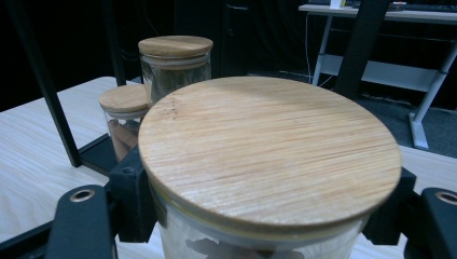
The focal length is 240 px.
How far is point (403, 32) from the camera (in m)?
1.578
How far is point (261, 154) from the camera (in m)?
0.069
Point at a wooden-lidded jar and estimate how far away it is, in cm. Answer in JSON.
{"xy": [272, 161], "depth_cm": 6.7}
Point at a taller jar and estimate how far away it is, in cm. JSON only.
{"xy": [174, 55], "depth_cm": 19.1}
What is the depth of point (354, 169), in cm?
6.5
